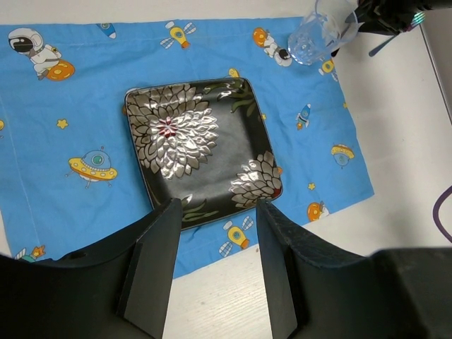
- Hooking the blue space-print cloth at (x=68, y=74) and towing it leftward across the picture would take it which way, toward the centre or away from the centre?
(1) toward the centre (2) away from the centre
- 2
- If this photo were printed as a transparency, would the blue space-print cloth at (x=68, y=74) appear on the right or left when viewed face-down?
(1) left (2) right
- 2
